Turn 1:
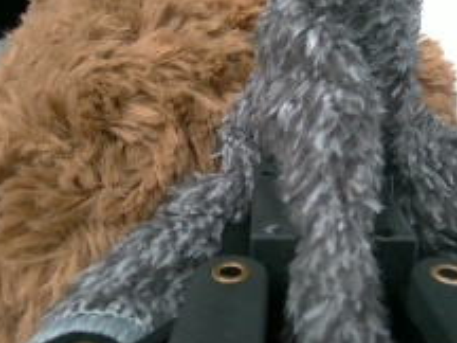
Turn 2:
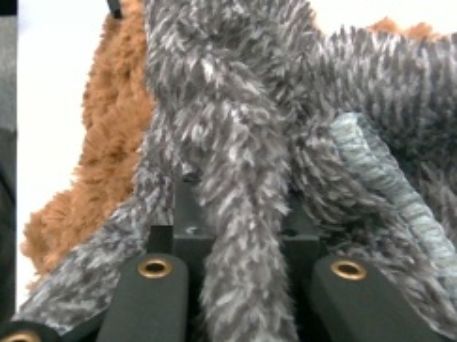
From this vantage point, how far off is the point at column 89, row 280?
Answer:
9.0 centimeters
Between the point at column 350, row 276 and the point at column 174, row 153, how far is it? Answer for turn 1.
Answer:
7.2 centimeters
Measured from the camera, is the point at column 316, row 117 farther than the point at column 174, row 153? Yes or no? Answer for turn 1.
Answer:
no
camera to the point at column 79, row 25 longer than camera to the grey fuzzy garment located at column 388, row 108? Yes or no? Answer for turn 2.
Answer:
yes
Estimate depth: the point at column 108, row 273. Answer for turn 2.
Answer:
9.2 centimeters
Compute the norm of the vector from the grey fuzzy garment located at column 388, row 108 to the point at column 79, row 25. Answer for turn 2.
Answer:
28.9 centimeters
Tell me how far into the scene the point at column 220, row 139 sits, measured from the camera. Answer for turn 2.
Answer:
8.9 centimeters
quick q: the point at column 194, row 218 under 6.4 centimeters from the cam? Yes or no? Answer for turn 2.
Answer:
no
